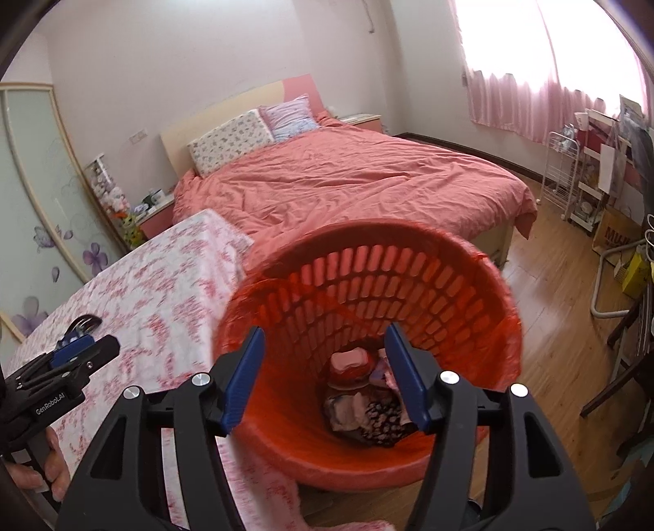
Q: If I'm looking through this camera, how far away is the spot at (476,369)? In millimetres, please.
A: 159 mm
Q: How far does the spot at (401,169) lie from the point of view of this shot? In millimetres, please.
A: 969 mm
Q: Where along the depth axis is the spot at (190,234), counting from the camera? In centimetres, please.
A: 39.5 cm
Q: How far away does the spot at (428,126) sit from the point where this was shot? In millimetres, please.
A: 2353 mm
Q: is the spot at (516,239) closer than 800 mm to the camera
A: no
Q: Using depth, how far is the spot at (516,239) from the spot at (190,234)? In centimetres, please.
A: 149.5 cm
